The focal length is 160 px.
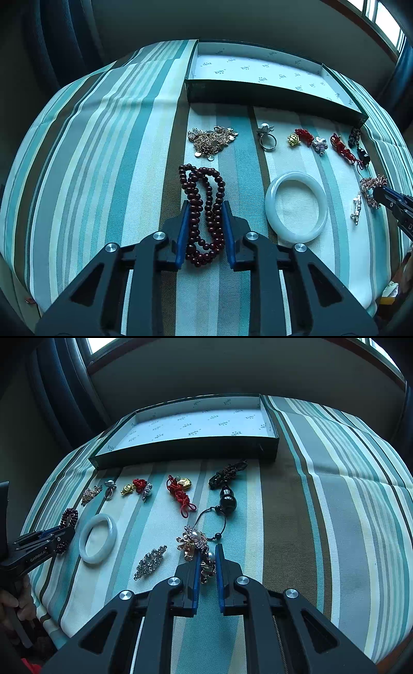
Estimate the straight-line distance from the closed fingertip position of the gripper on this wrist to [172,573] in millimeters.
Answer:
39

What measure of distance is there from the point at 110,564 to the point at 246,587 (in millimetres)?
151

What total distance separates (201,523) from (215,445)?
0.10m

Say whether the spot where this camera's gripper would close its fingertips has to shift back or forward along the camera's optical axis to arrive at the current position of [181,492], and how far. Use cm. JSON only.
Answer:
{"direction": "forward", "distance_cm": 3.9}

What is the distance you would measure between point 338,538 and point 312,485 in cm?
7.0

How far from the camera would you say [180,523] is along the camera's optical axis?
16.1 centimetres

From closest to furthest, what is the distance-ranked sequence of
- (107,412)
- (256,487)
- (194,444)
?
(256,487) → (194,444) → (107,412)

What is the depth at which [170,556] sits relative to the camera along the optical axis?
142 mm

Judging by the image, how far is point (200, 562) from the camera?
0.10 metres

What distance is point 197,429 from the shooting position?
26.6 centimetres

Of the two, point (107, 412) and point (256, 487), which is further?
point (107, 412)

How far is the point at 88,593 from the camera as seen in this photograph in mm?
126

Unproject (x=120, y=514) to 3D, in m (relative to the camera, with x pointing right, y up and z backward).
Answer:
(-0.114, -0.005, -0.182)

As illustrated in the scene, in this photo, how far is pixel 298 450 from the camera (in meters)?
0.20

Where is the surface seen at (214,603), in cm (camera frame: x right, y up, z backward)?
(0.5, -7.5, -11.3)

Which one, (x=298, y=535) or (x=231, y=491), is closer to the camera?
(x=298, y=535)

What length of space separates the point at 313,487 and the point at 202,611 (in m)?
0.17

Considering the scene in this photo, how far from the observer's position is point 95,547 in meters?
0.16

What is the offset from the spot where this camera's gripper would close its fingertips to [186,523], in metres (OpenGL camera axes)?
(-0.023, 0.023, -0.030)

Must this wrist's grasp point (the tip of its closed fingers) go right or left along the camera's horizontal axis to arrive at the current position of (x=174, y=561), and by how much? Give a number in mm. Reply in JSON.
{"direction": "left", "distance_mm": 32}

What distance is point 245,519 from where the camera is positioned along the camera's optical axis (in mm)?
150

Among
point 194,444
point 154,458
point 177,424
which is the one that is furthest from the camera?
point 177,424

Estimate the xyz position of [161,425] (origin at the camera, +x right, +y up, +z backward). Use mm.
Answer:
(-109, 198, -314)

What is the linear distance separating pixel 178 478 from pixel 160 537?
7.0 centimetres

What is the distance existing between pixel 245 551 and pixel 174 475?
0.438ft

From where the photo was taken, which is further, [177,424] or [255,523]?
[177,424]

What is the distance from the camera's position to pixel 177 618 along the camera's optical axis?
108 mm
